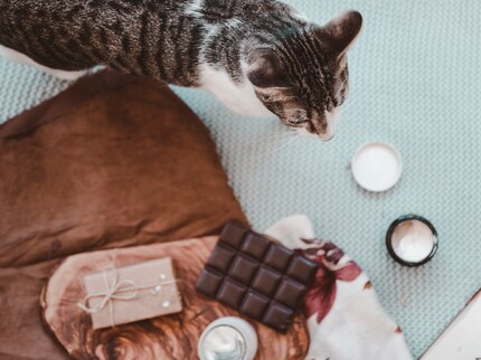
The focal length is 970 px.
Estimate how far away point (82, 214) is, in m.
1.098
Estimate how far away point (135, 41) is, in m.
0.973
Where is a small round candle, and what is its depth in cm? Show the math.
Pixel: (412, 240)
Edges: (390, 225), (432, 255)
Apparent size = sqrt((432 - 390)**2 + (255 - 225)**2) = 52 px
Actual size ~ 6.0 cm
Depth = focal length * actual size / apparent size = 970 * 6.0 / 52 = 111.9 cm
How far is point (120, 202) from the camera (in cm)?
110.6
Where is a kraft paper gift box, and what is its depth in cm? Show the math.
Pixel: (131, 293)
Edges: (78, 304), (176, 284)
Apparent size = sqrt((176 - 78)**2 + (304 - 284)**2) = 100 px
Actual size ~ 11.0 cm
Depth = focal length * actual size / apparent size = 970 * 11.0 / 100 = 106.7 cm
